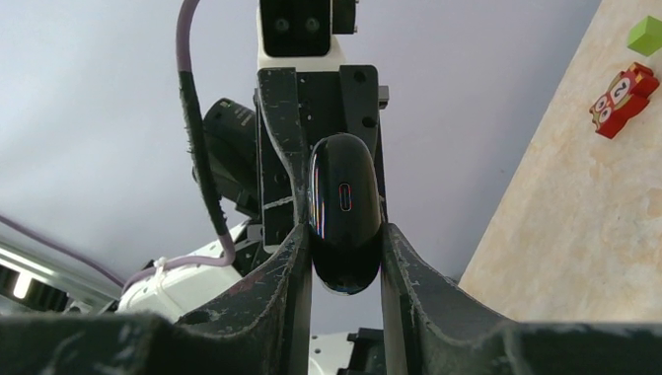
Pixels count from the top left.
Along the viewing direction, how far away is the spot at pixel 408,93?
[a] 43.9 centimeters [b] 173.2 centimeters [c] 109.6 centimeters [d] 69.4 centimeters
[d] 69.4 centimeters
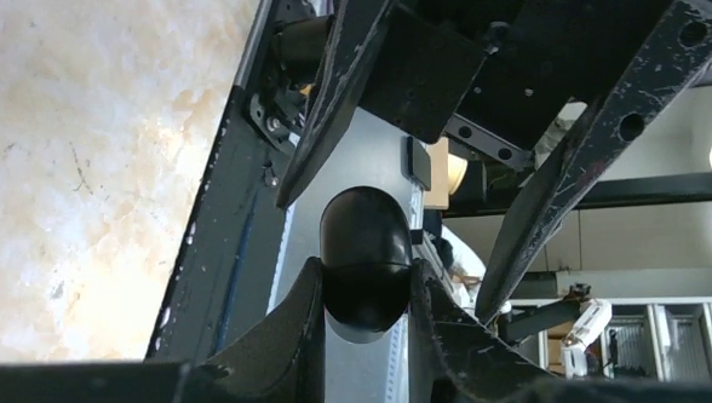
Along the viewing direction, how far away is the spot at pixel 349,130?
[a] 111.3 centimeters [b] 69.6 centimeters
[b] 69.6 centimeters
